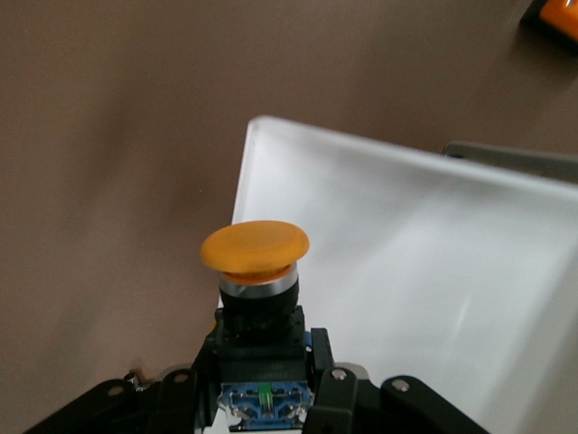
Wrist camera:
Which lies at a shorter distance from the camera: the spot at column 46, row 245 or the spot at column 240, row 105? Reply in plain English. The spot at column 240, row 105 is closest.
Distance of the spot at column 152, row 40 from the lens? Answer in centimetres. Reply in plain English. It's 38.2 cm away.
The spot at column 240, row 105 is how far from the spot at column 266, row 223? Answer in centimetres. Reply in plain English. 28.6 cm
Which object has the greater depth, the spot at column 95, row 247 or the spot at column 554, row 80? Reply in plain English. That's the spot at column 95, row 247.
